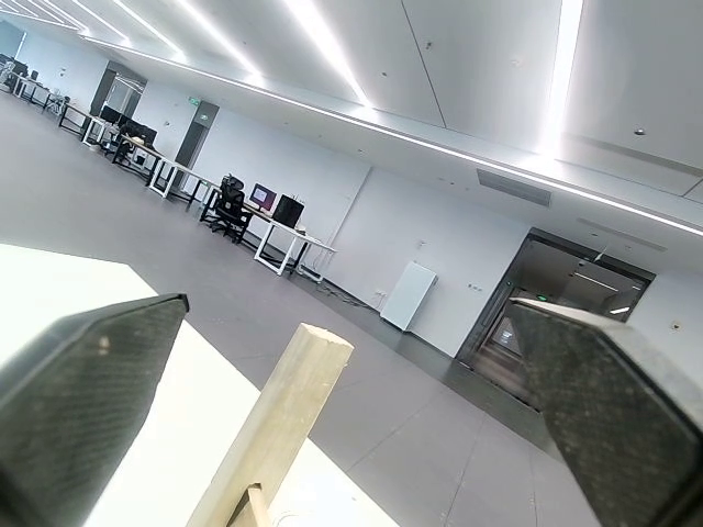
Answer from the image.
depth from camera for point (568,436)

The depth is 0.069 metres.

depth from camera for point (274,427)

The depth is 0.181 metres.

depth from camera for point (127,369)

The depth is 0.067 metres.

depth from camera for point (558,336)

The depth is 0.072 metres.

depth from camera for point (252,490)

The depth is 0.181 metres.

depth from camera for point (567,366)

The depth is 0.070 metres.

